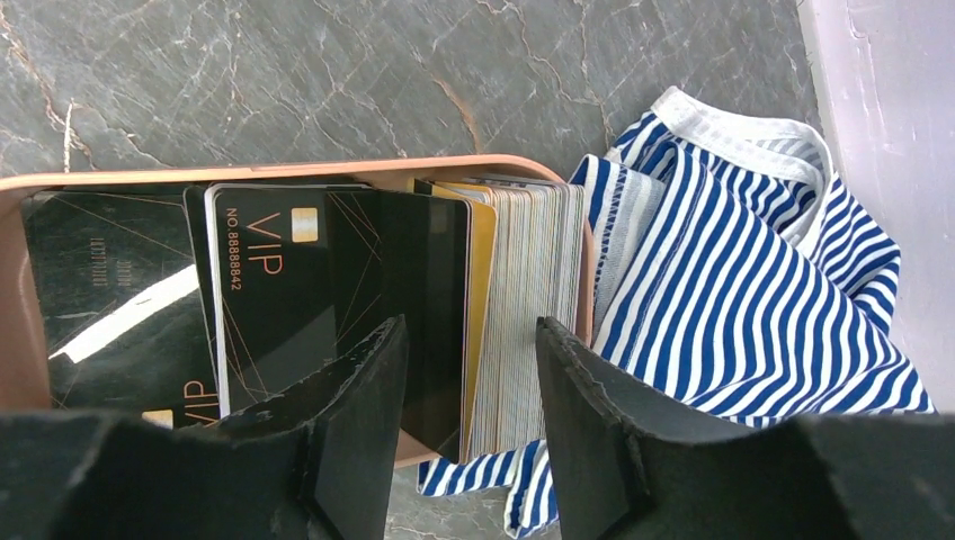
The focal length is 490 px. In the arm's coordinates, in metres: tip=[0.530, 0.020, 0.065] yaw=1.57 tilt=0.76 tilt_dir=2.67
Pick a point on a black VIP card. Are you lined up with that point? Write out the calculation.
Black VIP card: at (107, 239)
Going straight down, the gripper lands at: (469, 326)
Error right in the picture ≈ -0.099 m
Error up in the picture ≈ 0.028 m
Picture right, in the arm's axes = (cos(yaw), sin(yaw)) = (cos(1.57), sin(1.57)) = (0.001, 1.000)
Picture up, in the arm's axes = (-sin(yaw), cos(yaw)) = (-1.000, 0.001)
Move = error right × picture right + error up × picture up = -0.099 × (0.001, 1.000) + 0.028 × (-1.000, 0.001) = (-0.028, -0.099) m
New position = tip + move = (0.530, 0.020) + (-0.028, -0.099) = (0.502, -0.079) m
Distance to move = √((-0.028)² + (-0.099)²) = 0.103 m
Lined up (within 0.02 m)? 0.103 ≥ 0.02, so no
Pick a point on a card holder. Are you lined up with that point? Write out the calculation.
Card holder: at (25, 371)
Going straight down, the gripper lands at: (469, 326)
Error right in the picture ≈ -0.124 m
Error up in the picture ≈ -0.010 m
Picture right, in the arm's axes = (cos(yaw), sin(yaw)) = (cos(1.57), sin(1.57)) = (0.001, 1.000)
Picture up, in the arm's axes = (-sin(yaw), cos(yaw)) = (-1.000, 0.001)
Move = error right × picture right + error up × picture up = -0.124 × (0.001, 1.000) + (-0.010) × (-1.000, 0.001) = (0.010, -0.124) m
New position = tip + move = (0.530, 0.020) + (0.010, -0.124) = (0.540, -0.104) m
Distance to move = √(0.010² + (-0.124)²) = 0.124 m
Lined up (within 0.02 m)? 0.124 ≥ 0.02, so no
